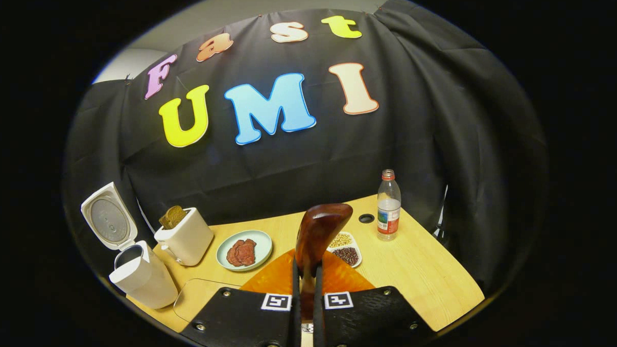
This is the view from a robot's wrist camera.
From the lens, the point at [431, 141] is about 0.583 m away.
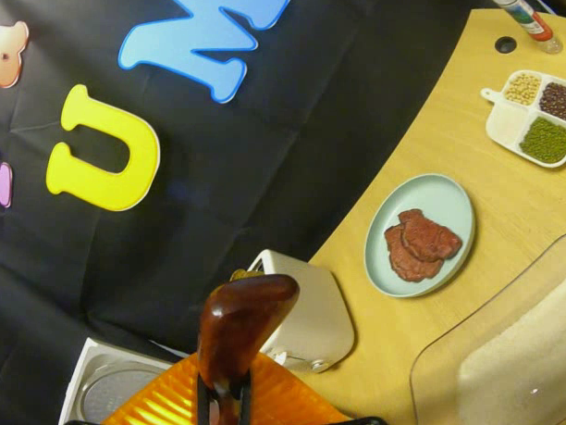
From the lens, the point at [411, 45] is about 0.542 m away.
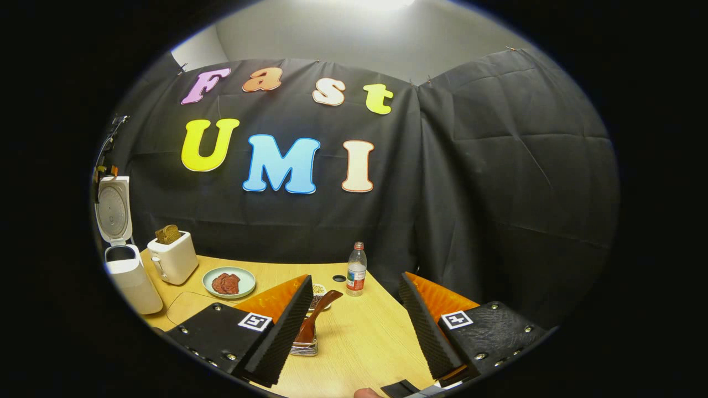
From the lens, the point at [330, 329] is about 0.359 m away.
